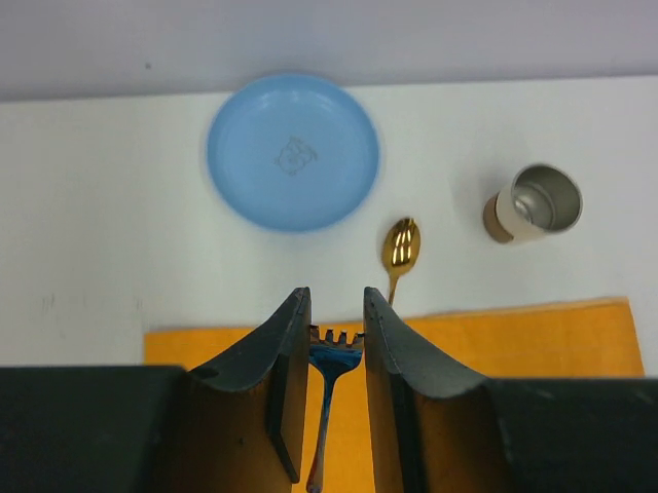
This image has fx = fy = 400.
[request] hey which is further back, the spot at (386, 350) or the spot at (33, 292)
[reply] spot at (33, 292)
[request] Tell me how far into the scene the spot at (129, 313) sits, measured from the camera. Give it in millimeters. Number only.
[reply] 428
[request] In this picture, how far from the camera is the spot at (189, 339)? Give it in millimeters. Number only.
[reply] 426
[request] From where this photo was taken, how far away is the spot at (57, 141)? Give it in millimeters. Number only.
[reply] 470
[request] Determine whether the spot at (268, 424) or the spot at (610, 120) is closer to the camera.
[reply] spot at (268, 424)
[request] Can you estimate how far the spot at (268, 424) is from the spot at (386, 350)? Give it in millimeters. Number only.
[reply] 32
